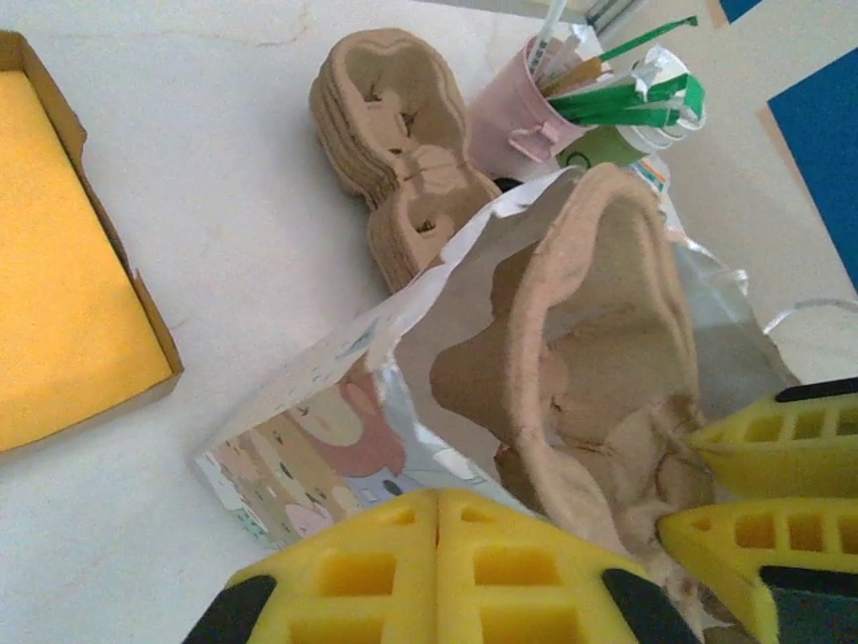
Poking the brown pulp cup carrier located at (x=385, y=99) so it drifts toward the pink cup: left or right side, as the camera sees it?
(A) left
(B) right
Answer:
A
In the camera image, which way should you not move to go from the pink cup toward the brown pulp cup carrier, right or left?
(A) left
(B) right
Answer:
B
